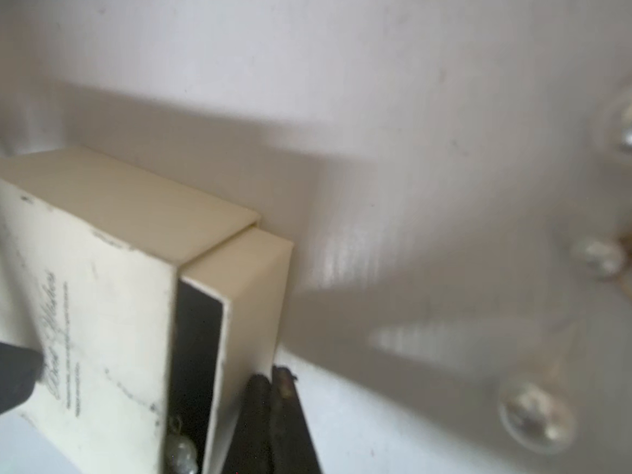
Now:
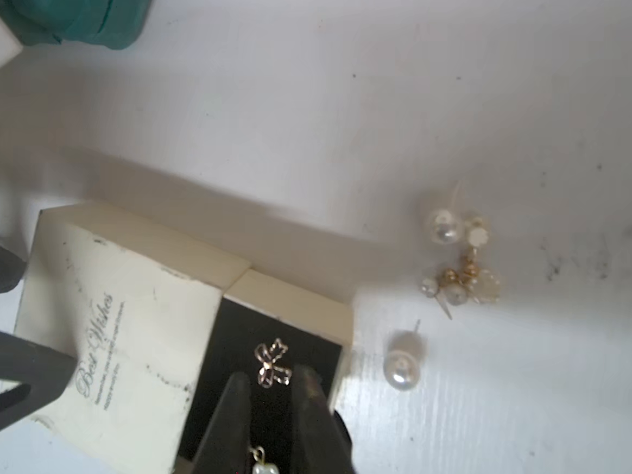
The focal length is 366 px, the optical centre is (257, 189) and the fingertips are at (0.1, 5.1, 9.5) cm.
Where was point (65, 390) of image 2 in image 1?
[36, 387]
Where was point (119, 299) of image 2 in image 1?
[61, 279]
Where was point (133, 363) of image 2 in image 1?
[92, 364]
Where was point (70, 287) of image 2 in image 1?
[15, 261]
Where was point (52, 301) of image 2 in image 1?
[6, 277]
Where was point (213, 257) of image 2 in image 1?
[191, 213]
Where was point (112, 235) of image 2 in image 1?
[51, 190]
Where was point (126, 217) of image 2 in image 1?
[94, 164]
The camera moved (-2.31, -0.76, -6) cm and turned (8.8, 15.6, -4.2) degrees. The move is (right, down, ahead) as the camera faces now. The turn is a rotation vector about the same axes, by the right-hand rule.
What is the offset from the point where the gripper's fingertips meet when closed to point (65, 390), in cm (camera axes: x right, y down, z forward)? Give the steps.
Match in image 1: (36, 387)
Lens distortion: small
With the camera's turn undone = (36, 387) rotated by (-8.8, -15.6, 4.2) degrees = (-200, 509)
Parallax in x = -200 - 65 = -265 px
Pixels from centre = -200 - 257 = -457 px
Depth = (focal length * move right - pixels from centre * move ahead) / parallax = (366 * (-2.31) - (-457) * (-6)) / (-265) = (-845.46 - 2742) / (-265) = -3587.46 / (-265) = 13.5 cm
Right of the camera ~ -7.1 cm
Down from the camera ~ 6.9 cm
Offset = (right, down, depth) - fingertips = (-7.1, 6.9, 13.5) - (0.1, 5.1, 9.5) = (-7.2, 1.8, 4.0) cm
Between the fingers? no
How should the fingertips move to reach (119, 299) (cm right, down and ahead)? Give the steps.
Match in image 1: (61, 279)
Lens distortion: small
With the camera's turn undone = (61, 279) rotated by (-8.8, -15.6, 4.2) degrees = (-123, 347)
Parallax in x = -123 - 119 = -242 px
Pixels from centre = -123 - 257 = -380 px
Depth = (focal length * move right - pixels from centre * move ahead) / parallax = (366 * (-2.31) - (-380) * (-6)) / (-242) = (-845.46 - 2280) / (-242) = -3125.46 / (-242) = 12.9 cm
Right of the camera ~ -4.9 cm
Down from the camera ~ 3.6 cm
Offset = (right, down, depth) - fingertips = (-4.9, 3.6, 12.9) - (0.1, 5.1, 9.5) = (-5.0, -1.5, 3.4) cm
Between the fingers? no
